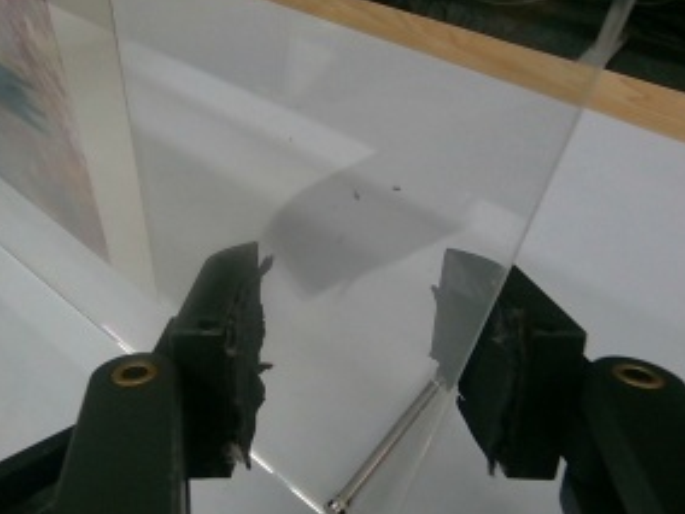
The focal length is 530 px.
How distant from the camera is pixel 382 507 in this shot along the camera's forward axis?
0.170 metres

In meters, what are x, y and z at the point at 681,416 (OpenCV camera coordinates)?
(0.041, 0.019, 0.066)

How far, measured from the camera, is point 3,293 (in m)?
0.219

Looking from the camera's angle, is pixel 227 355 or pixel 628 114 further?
pixel 628 114

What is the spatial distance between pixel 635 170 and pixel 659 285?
0.254ft

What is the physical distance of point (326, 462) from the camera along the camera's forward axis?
0.585 ft

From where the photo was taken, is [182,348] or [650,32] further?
[650,32]

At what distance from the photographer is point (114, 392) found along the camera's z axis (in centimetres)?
6.6

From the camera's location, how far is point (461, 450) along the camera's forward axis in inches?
7.23

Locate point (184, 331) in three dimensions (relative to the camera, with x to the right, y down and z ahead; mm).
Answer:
(-23, 11, 74)

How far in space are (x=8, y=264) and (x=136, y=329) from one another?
7.7 cm

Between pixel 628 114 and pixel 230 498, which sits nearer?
pixel 230 498

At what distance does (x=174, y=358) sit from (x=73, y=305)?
16.9 cm

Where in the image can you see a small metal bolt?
[387,447]

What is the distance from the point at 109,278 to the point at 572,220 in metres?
0.217

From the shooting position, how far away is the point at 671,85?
1.575 metres

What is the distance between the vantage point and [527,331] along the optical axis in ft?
0.252

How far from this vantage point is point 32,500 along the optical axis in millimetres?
62
